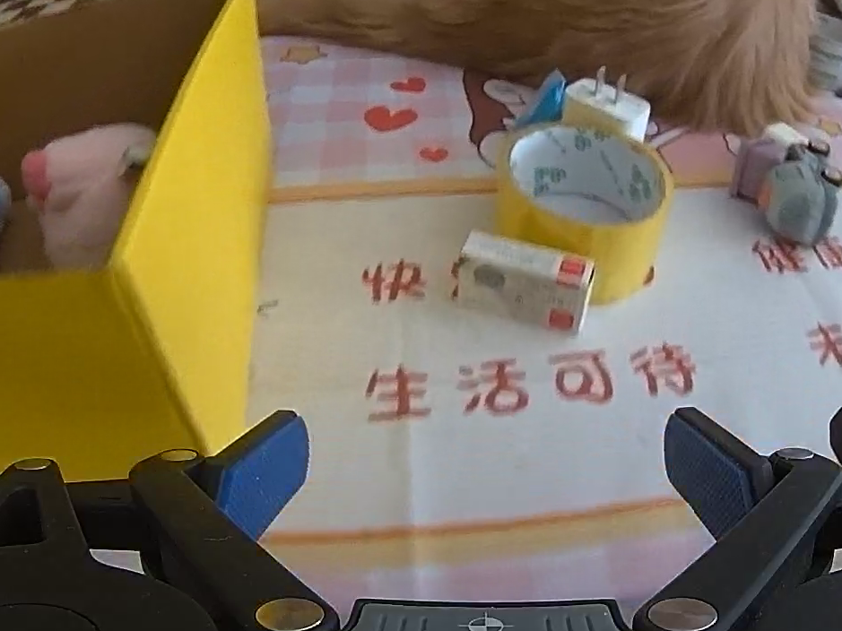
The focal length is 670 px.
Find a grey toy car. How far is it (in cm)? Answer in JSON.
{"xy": [801, 189], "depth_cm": 31.6}
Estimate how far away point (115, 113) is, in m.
0.304
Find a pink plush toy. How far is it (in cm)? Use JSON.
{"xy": [82, 186], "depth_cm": 22.6}
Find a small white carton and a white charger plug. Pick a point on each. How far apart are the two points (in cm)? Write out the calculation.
Small white carton: at (526, 280), depth ≈ 27.0 cm
White charger plug: at (606, 104), depth ≈ 33.4 cm
Gap across the image ≈ 9.9 cm
Depth gap = 33.4 − 27.0 = 6.4 cm
Distance = √(gap across the image² + depth gap²) = √(9.9² + 6.4²) = 11.8 cm
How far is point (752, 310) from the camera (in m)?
0.297
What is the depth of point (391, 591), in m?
0.191
